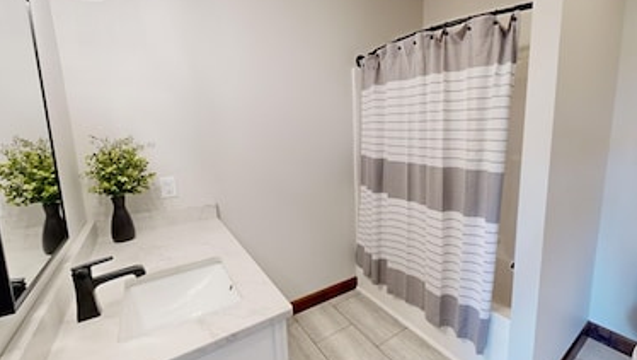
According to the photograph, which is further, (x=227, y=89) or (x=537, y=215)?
(x=227, y=89)

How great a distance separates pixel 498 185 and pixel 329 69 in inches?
53.8

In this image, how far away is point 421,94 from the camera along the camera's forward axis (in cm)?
160

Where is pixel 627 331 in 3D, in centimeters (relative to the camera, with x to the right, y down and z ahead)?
(177, 87, 146)

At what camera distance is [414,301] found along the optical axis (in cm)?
184

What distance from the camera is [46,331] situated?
0.99 metres

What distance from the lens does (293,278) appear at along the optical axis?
2.29 m

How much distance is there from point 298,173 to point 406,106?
839 millimetres

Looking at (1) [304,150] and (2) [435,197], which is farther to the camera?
(1) [304,150]

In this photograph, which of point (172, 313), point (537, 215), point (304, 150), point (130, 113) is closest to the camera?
point (537, 215)

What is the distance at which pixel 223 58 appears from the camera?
1892 mm

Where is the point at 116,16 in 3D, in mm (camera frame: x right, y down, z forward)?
(-844, -745, 1694)

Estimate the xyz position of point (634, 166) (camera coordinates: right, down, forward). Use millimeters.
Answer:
(1691, -70, 1329)

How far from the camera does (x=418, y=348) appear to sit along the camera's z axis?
179 centimetres

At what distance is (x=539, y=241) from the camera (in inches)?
43.4

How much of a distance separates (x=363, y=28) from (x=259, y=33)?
740 mm

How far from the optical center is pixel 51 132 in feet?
4.49

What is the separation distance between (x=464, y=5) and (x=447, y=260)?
1824 millimetres

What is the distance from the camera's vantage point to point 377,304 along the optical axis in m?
2.23

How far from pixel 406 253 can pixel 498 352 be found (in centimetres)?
70

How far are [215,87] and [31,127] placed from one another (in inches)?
34.4

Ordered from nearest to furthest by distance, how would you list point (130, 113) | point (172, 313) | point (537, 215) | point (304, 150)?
point (537, 215), point (172, 313), point (130, 113), point (304, 150)

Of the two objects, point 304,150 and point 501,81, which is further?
point 304,150
